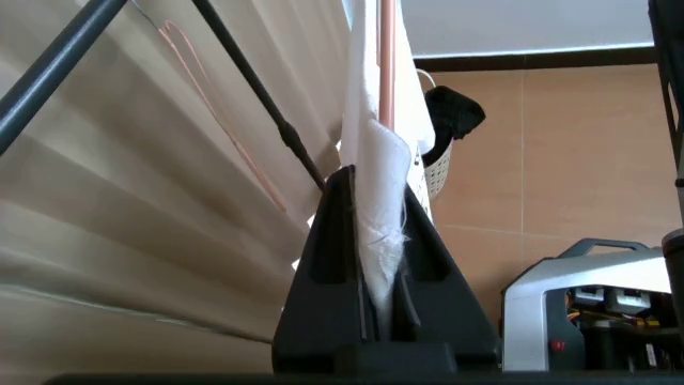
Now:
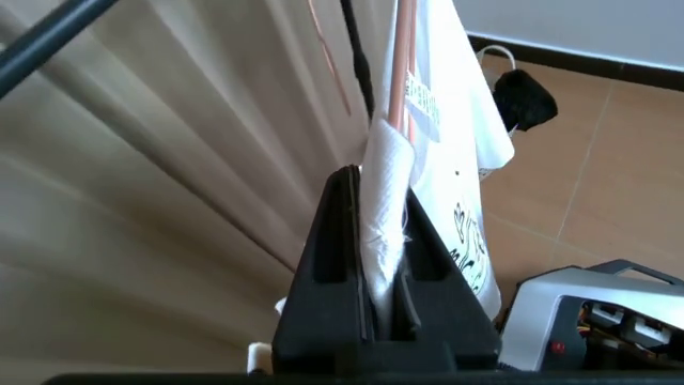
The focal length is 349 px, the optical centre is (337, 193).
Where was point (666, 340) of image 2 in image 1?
[647, 304]
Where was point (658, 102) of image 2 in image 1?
[564, 81]
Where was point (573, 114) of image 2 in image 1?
[497, 111]
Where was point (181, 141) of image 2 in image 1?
[116, 265]
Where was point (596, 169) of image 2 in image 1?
[534, 155]
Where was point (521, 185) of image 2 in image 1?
[473, 189]
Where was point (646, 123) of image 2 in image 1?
[560, 102]
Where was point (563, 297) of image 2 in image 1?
[547, 293]
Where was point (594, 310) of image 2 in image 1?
[577, 294]
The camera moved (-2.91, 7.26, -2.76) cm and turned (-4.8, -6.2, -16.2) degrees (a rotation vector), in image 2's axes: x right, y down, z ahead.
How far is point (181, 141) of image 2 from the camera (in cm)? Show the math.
In image 1: (116, 265)
Lens distortion: small
Without the rotation = (116, 265) rotated by (4.8, 6.2, 16.2) degrees = (160, 177)
Disparity in y = 177 - 141 = 36 px
Pixels from centre = 177 - 193 = -16 px
Depth = (focal length * move down - pixels from centre * move ahead) / disparity = (349 * 7.26 - (-16) * (-2.76)) / 36 = (2533.74 - 44.16) / 36 = 2489.58 / 36 = 69.2 cm
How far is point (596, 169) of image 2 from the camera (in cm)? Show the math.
In image 1: (534, 155)
Lens distortion: small
Without the rotation = (534, 155) rotated by (4.8, 6.2, 16.2) degrees = (596, 189)
Disparity in y = 189 - 169 = 20 px
Pixels from centre = 189 - 193 = -4 px
Depth = (focal length * move down - pixels from centre * move ahead) / disparity = (349 * 7.26 - (-4) * (-2.76)) / 20 = (2533.74 - 11.04) / 20 = 2522.7 / 20 = 126.1 cm
